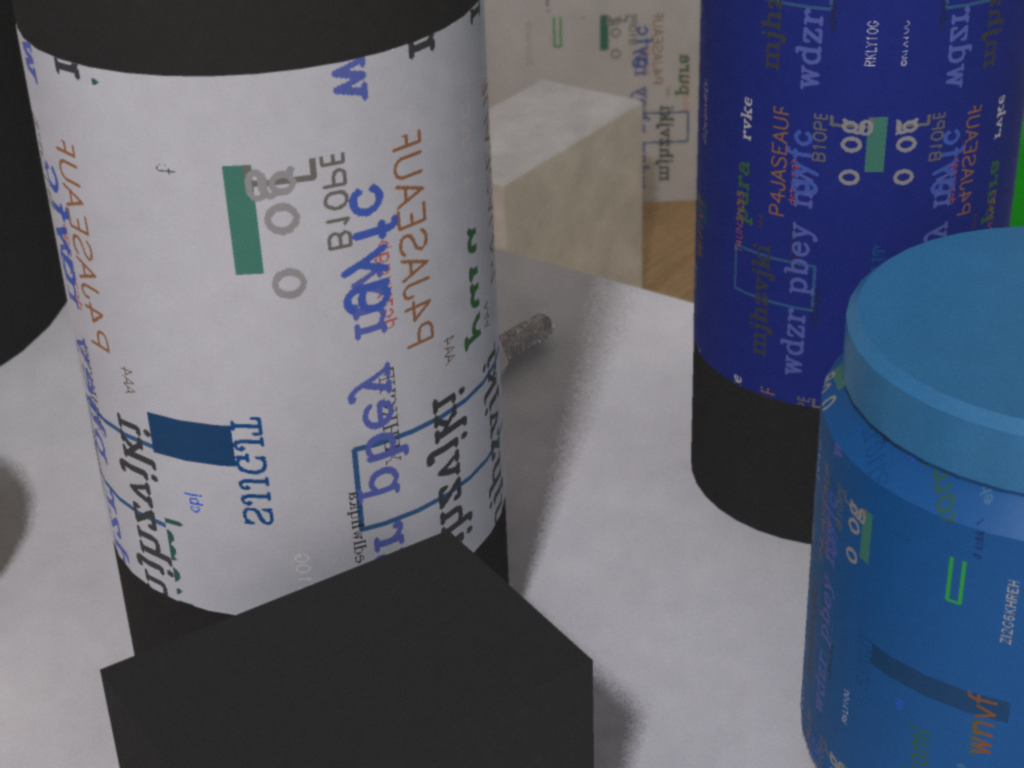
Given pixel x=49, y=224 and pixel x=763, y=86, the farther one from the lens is pixel x=49, y=224.
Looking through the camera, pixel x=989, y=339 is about 12.0 in away.
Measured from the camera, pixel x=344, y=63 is 11.5 in away.
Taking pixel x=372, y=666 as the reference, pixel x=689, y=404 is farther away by 7.6 in.
